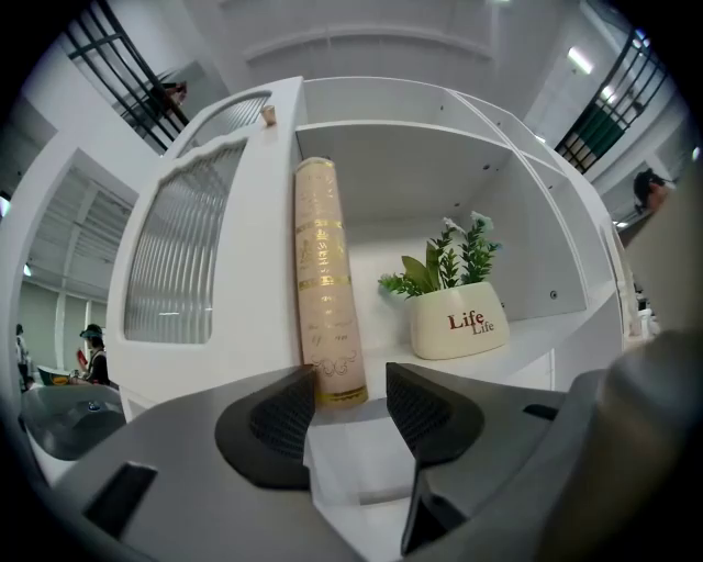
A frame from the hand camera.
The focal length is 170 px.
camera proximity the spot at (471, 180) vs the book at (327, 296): the book at (327, 296)
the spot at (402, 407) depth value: 7.7 cm
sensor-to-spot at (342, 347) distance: 10.3 cm
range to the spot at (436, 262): 22.0 cm
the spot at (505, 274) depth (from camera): 28.4 cm
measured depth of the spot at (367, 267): 38.0 cm
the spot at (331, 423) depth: 9.9 cm
